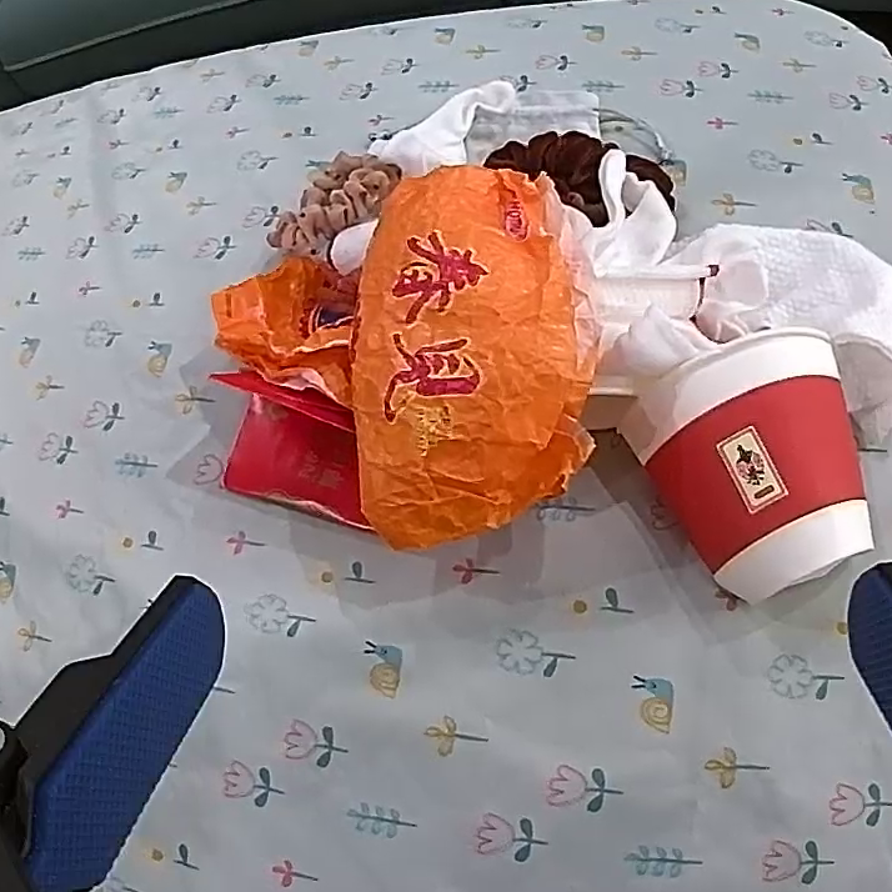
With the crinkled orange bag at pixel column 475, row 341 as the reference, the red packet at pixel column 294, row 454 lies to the left in the picture.
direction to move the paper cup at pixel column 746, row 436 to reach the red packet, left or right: left
